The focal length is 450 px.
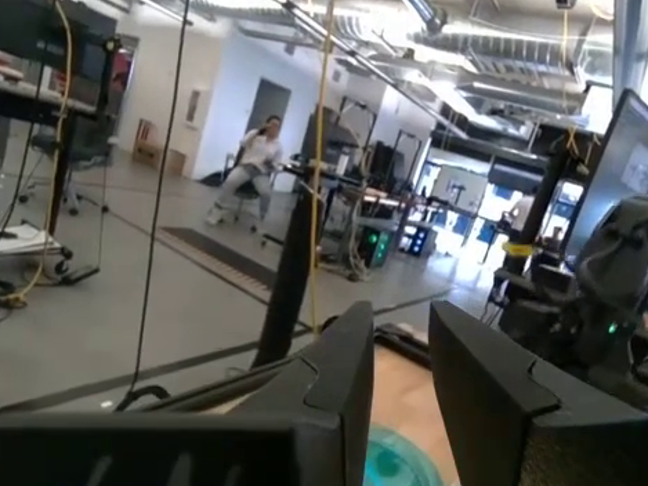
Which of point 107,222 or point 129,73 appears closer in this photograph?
point 107,222

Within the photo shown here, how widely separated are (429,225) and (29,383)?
4.229 metres

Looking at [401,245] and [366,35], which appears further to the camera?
[401,245]

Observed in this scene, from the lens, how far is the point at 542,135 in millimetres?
4978

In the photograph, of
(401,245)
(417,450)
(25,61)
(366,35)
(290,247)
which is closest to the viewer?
(417,450)

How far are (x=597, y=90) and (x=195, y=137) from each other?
4.792m

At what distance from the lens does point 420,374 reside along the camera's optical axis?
754mm

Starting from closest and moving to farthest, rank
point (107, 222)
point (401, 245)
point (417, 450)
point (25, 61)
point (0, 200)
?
1. point (417, 450)
2. point (25, 61)
3. point (0, 200)
4. point (107, 222)
5. point (401, 245)

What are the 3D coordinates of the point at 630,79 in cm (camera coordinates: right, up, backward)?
(229.2, 122.7, -316.3)

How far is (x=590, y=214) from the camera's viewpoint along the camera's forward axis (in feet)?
3.520

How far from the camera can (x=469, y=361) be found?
0.076 m

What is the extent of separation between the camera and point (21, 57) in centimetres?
223.4

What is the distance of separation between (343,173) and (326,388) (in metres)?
4.065

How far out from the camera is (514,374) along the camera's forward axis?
6.6cm

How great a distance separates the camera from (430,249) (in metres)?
5.281

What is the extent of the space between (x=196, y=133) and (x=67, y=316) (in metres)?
4.211

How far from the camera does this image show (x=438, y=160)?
17.180 feet

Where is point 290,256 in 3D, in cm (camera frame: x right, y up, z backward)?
(-13.3, -5.4, -187.7)

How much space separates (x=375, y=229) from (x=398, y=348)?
3.648m

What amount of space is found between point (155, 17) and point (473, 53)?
3908mm

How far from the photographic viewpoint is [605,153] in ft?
3.312

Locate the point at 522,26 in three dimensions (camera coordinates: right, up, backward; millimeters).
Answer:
(1687, 1835, -3672)

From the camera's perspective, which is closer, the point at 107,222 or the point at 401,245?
the point at 107,222
